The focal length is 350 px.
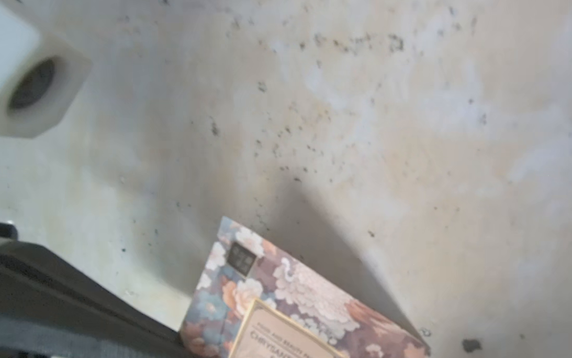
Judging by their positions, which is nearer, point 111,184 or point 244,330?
point 244,330

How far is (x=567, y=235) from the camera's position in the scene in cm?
7.3

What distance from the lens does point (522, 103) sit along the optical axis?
83mm

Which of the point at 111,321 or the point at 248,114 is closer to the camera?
the point at 111,321

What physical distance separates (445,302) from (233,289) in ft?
0.231

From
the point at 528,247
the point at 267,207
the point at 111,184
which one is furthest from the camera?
the point at 111,184

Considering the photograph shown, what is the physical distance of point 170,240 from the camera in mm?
197

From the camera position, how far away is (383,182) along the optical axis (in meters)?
0.110

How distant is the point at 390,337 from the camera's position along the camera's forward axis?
9.9cm

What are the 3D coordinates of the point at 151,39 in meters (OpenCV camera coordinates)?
(-0.064, -0.062, 0.210)

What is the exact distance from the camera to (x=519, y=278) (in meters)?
0.079

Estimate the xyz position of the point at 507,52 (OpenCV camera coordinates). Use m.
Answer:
(0.057, -0.030, 0.087)

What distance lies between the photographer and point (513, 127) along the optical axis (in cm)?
8.4

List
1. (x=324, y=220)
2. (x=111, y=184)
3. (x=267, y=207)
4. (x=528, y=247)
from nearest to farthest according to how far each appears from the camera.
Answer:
(x=528, y=247)
(x=324, y=220)
(x=267, y=207)
(x=111, y=184)

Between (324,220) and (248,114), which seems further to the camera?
(248,114)

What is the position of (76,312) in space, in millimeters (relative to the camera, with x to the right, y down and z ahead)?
(-60, 37, 112)

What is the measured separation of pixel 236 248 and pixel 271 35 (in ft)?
0.252

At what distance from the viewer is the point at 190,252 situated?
0.183m

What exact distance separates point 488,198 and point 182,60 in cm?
15.3

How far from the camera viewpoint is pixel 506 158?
0.084 metres

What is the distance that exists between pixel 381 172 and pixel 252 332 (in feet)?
0.217

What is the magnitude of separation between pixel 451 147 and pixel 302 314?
0.219ft
